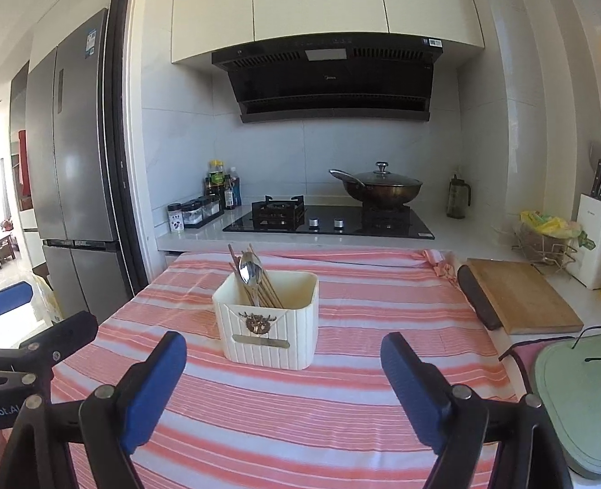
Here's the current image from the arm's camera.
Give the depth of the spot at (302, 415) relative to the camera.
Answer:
339 millimeters
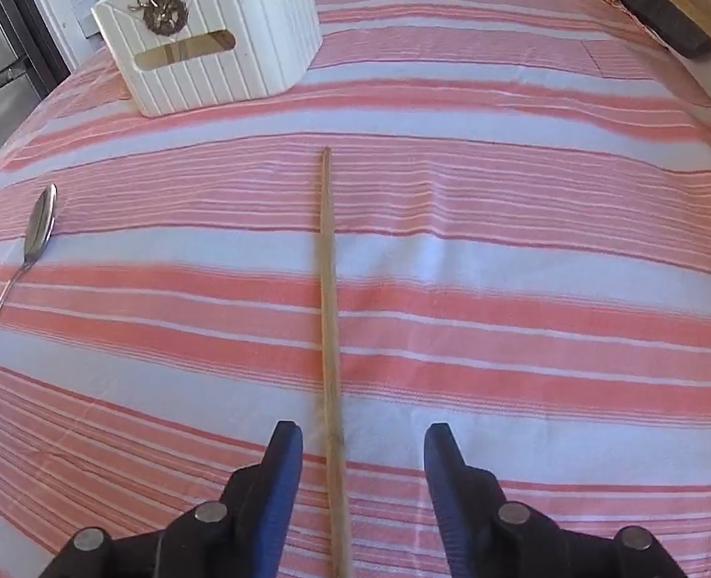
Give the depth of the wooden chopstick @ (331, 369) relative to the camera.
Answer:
164 millimeters
